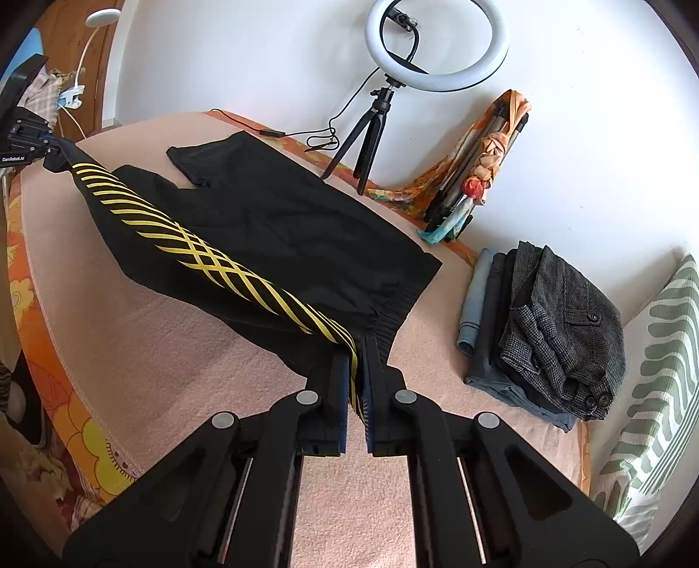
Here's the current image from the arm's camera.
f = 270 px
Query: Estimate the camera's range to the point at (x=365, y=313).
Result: 11.2 inches
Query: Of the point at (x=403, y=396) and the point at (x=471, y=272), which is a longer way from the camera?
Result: the point at (x=471, y=272)
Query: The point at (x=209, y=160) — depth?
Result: 15.0 inches
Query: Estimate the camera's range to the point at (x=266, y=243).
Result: 11.5 inches
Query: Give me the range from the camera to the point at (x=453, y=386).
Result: 11.0 inches
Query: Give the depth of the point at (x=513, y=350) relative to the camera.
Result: 10.1 inches
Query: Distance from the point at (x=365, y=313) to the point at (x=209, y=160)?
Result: 14.0 inches
